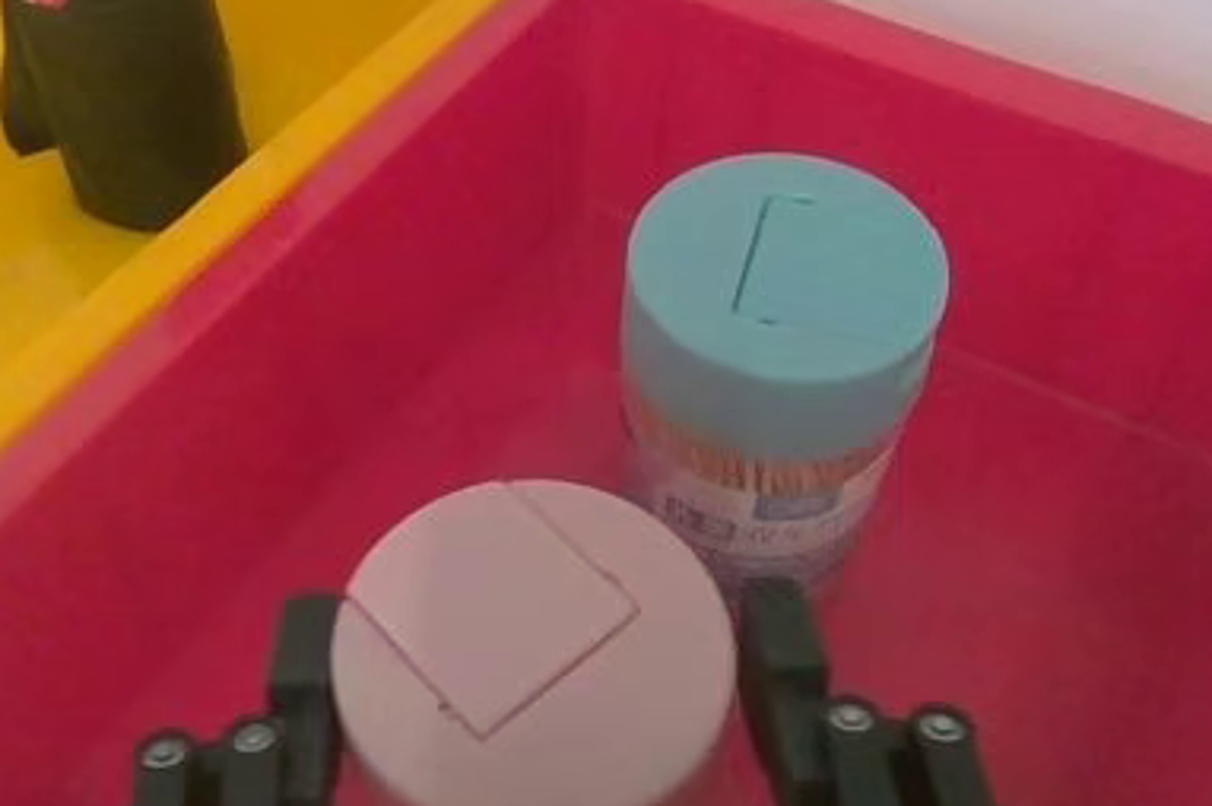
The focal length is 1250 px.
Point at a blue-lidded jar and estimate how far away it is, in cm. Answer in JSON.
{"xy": [788, 284], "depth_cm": 18.8}
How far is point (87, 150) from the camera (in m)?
0.299
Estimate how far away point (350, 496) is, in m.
0.264
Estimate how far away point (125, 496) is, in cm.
20.6
